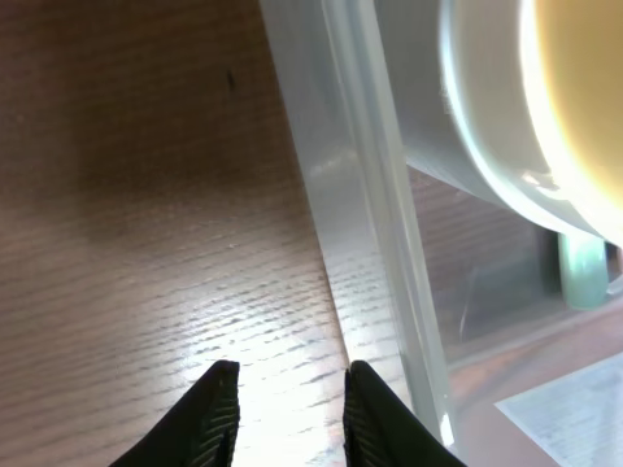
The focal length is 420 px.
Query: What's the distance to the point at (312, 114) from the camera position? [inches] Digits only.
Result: 6.0
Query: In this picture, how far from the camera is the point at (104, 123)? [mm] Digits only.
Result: 134
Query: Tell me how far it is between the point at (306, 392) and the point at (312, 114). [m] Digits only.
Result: 0.109
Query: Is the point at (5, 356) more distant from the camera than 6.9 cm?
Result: Yep
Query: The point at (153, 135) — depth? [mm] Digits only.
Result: 139
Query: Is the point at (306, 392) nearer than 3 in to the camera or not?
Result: Nope
